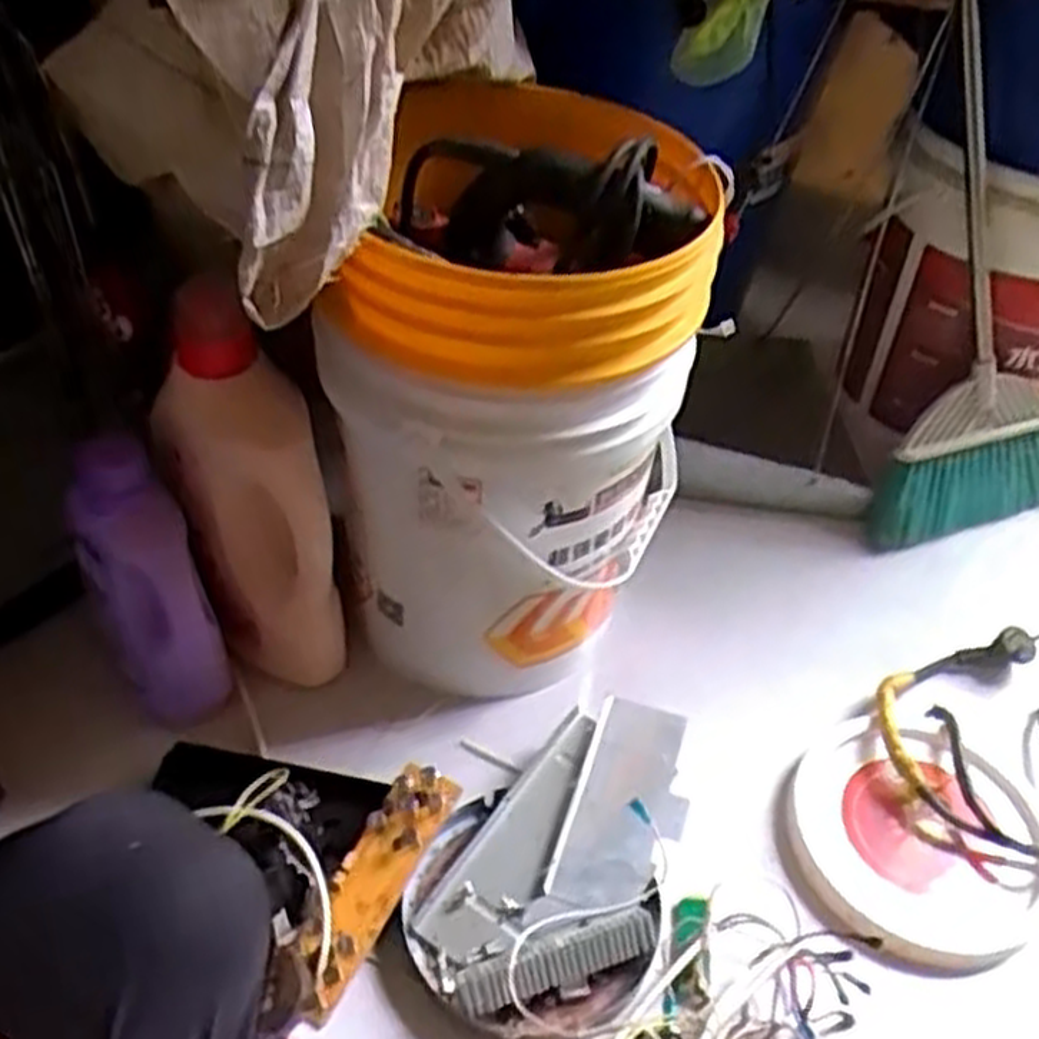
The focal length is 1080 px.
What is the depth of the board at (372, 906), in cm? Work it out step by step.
Edge pixels: (445, 775), (306, 1018)
True span ≈ 21.9 cm
Span in the image = √((445 − 306)² + (1018 − 775)²) = 280 px
Distance from the camera = focal length × true span ÷ span in the image = 1080 × 21.9 ÷ 280 = 84.5 cm
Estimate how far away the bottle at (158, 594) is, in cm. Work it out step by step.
Edge pixels: (95, 438), (188, 723)
True span ≈ 25.6 cm
Span in the image = √((188 − 95)² + (723 − 438)²) = 300 px
Distance from the camera = focal length × true span ÷ span in the image = 1080 × 25.6 ÷ 300 = 92.2 cm
